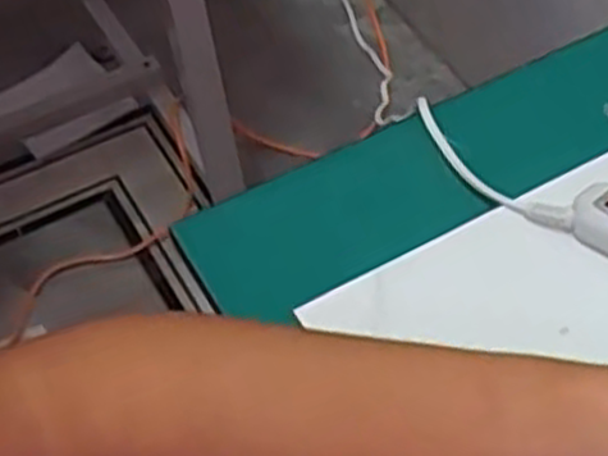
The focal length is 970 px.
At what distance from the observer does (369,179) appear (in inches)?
21.96

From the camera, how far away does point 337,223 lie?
559mm

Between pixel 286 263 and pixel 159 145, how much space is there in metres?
1.101

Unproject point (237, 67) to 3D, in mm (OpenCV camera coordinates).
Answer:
(-117, -297, 1862)

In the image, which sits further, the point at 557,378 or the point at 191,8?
the point at 191,8

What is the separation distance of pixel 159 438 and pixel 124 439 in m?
0.013

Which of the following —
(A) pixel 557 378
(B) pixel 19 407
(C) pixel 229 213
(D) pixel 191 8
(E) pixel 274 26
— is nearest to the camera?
(A) pixel 557 378

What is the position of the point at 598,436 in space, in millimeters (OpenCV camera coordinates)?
(94, 67, 301)

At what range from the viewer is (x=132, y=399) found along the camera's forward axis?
0.363 meters

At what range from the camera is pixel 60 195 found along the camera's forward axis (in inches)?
63.85

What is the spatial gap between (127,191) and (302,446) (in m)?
1.321

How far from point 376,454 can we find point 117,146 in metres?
1.369

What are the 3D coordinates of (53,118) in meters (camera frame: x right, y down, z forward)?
(-0.368, -0.162, 1.551)

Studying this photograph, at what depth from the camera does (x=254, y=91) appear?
6.152ft

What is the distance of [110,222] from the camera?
5.344ft

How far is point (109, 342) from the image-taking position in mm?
389

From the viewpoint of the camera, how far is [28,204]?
1631mm

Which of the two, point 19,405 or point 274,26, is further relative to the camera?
point 274,26

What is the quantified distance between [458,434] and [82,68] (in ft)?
5.256

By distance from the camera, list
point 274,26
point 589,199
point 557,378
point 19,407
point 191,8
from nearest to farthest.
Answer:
point 557,378 → point 19,407 → point 589,199 → point 191,8 → point 274,26

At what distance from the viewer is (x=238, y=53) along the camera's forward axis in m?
1.852

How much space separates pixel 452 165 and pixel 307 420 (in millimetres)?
233

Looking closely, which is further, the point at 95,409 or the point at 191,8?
the point at 191,8
